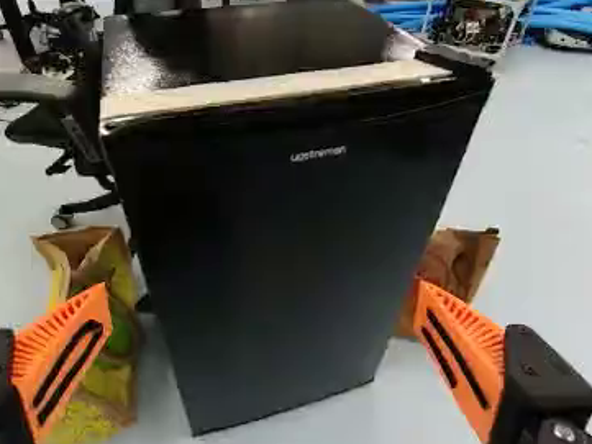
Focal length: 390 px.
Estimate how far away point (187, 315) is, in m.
0.603
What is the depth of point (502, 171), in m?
1.683
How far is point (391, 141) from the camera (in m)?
0.488
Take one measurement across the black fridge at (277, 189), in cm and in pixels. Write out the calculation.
Actual span ≈ 45.5 cm
Edges: (132, 234), (471, 131)
Apparent span = √((471 - 132)² + (234 - 131)²) = 354 px
